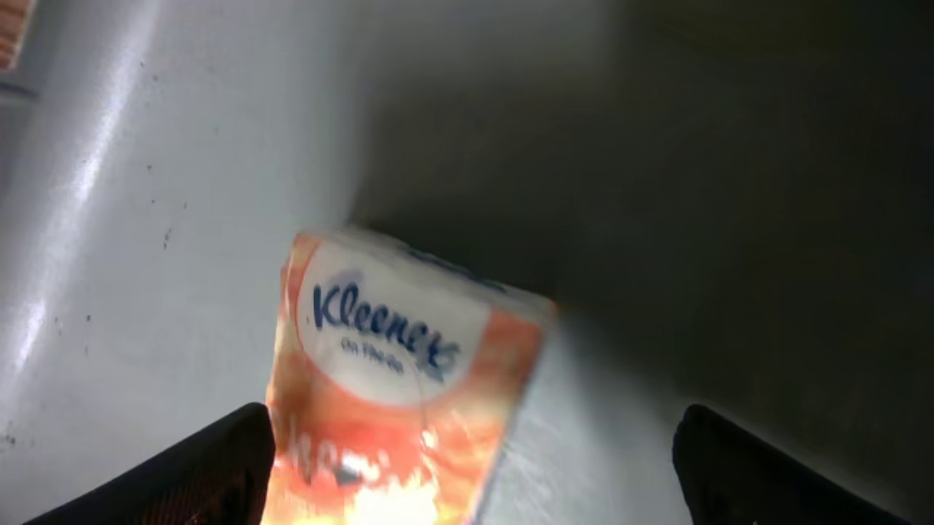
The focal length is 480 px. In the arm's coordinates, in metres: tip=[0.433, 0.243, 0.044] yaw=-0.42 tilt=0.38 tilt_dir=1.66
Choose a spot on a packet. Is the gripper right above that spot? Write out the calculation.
Packet: pixel (410, 337)
Where the gripper would land: (466, 431)
Error right in the picture ≈ -0.008 m
Error up in the picture ≈ 0.023 m
Picture right, in the arm's axes = (cos(yaw), sin(yaw)) = (cos(-0.42), sin(-0.42)) = (0.913, -0.408)
Picture up, in the arm's axes = (-sin(yaw), cos(yaw)) = (0.408, 0.913)
Move = error right × picture right + error up × picture up = -0.008 × (0.913, -0.408) + 0.023 × (0.408, 0.913) = (0.002, 0.024) m
New position = tip + move = (0.433, 0.243) + (0.002, 0.024) = (0.435, 0.267) m
Length of the move = √(0.002² + 0.024²) = 0.024 m
Lined up (within 0.02 m)? 0.024 ≥ 0.02, so no
